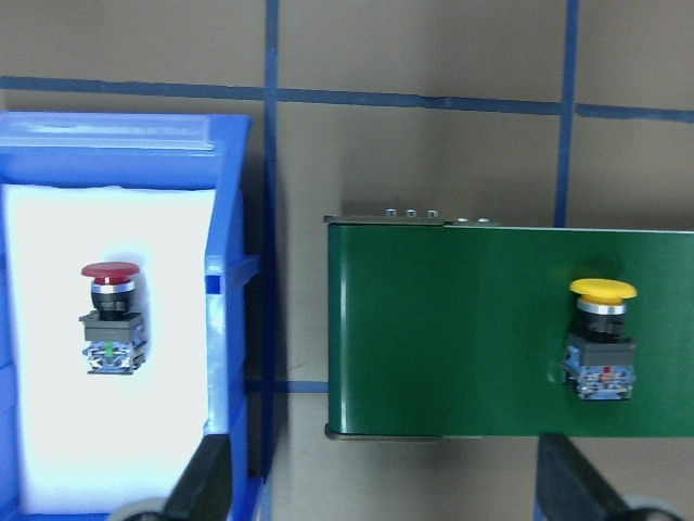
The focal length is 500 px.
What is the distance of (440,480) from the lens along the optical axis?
0.440 m

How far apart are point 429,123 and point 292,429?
0.281m

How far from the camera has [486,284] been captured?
1.162 ft

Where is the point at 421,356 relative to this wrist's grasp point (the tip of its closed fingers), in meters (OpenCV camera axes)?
(0.038, 0.009, 0.196)

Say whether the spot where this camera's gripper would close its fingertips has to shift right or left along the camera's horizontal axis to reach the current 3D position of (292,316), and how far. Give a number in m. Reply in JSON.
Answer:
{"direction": "left", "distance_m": 0.061}

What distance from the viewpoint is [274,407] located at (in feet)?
1.402

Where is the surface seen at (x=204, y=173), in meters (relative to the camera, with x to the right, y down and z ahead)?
(-0.103, -0.064, 0.357)

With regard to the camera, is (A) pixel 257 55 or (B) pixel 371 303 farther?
(A) pixel 257 55

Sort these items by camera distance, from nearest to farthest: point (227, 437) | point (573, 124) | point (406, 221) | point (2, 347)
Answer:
point (227, 437) < point (406, 221) < point (2, 347) < point (573, 124)

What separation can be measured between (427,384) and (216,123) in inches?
9.34

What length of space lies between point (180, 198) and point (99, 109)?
0.348ft

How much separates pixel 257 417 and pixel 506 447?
0.218 m

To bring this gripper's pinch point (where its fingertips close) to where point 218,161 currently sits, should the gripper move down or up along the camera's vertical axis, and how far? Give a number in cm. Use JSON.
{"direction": "up", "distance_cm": 12.6}

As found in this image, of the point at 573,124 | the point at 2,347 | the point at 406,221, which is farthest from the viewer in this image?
the point at 573,124

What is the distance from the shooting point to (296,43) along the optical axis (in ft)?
1.311

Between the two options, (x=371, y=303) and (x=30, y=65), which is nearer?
(x=371, y=303)

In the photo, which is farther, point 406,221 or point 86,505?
point 86,505

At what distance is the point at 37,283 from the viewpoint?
1.249 feet

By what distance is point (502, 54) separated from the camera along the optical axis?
406 mm

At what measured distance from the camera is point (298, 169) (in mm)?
408

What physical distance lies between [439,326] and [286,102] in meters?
0.213

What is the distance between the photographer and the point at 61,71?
0.396 meters

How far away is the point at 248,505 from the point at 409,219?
25.2 cm

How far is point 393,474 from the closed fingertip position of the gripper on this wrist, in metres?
0.307

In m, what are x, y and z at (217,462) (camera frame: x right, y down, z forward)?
(-0.035, 0.052, 0.131)

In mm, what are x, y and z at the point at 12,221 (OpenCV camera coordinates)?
(-252, -30, 375)

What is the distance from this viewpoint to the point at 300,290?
1.370ft
